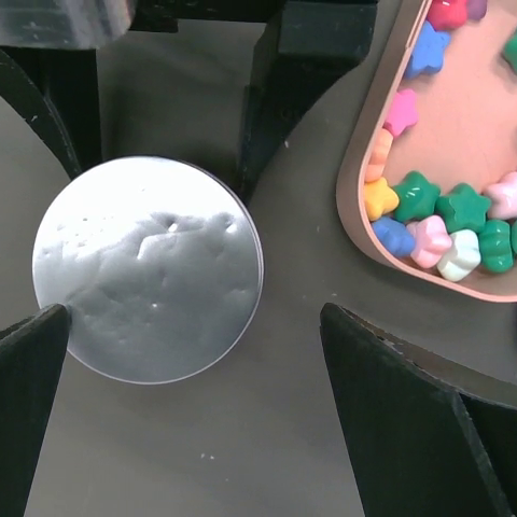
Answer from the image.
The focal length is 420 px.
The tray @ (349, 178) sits 9.3 centimetres from the gripper's fingertips.
